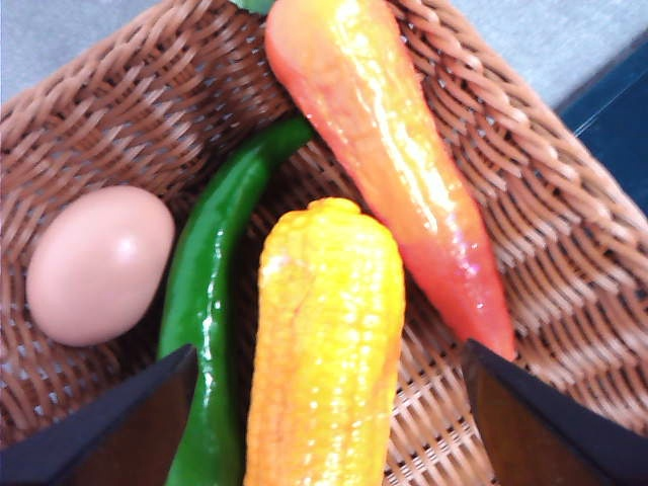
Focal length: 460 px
(1) To set a sponge in the same half of the image as the part of the brown wicker basket at (x=147, y=111), should the robot put it in the right or left half?
(A) left
(B) right
Solution: A
(2) Suppose the image is rotated 180 degrees. Which of the egg at (x=95, y=270) or the green pepper at (x=210, y=456) would end up nearer the bottom edge?
(A) the green pepper
(B) the egg
Solution: B
(3) A tray lid slides in from the camera's right side. Which is hidden first: the corn or the green pepper at (x=210, y=456)?
(A) the corn
(B) the green pepper
Solution: A
(4) If you kept only the pixel columns with index above width / 2, would the green pepper at (x=210, y=456) still be visible?
(A) yes
(B) no
Solution: B
(5) Were the photo printed and hung upside down on a wall, which of the corn or the green pepper at (x=210, y=456) would be seen nearer the floor?
(A) the green pepper
(B) the corn
Solution: B
(6) After a quarter turn counterclockwise, is the egg at (x=95, y=270) below or above the corn?
(A) below
(B) above
Solution: A
